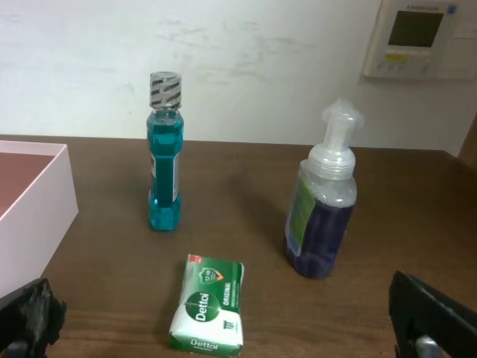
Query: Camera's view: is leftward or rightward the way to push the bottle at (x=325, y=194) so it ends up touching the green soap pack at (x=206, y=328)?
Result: Leftward.
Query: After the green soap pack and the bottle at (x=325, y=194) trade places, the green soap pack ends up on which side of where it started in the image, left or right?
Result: Right.
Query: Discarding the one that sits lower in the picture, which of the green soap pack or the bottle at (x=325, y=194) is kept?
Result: The bottle.
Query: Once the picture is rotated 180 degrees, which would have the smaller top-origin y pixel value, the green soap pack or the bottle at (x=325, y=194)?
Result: The green soap pack.
